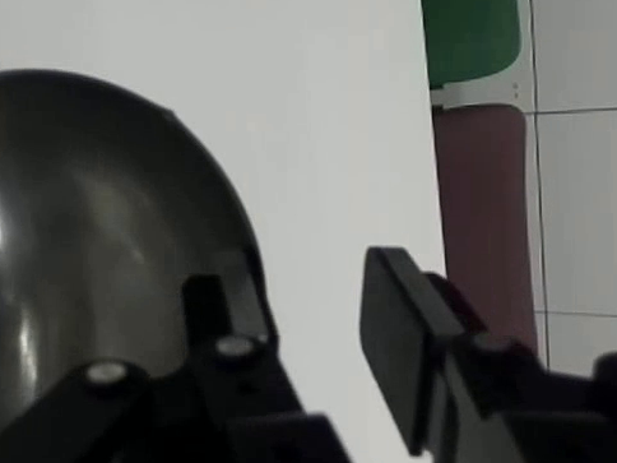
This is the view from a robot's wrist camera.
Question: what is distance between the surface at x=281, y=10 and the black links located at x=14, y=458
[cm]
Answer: ~36.1 cm

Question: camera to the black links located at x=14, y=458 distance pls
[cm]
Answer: ~10.0 cm

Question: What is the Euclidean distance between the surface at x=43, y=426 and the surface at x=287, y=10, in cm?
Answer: ~36.7 cm

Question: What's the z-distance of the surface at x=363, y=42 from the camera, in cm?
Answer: ~58.3 cm

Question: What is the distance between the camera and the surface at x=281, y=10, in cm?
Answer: ~43.4 cm

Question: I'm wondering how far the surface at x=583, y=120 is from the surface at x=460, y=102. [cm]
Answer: ~19.8 cm

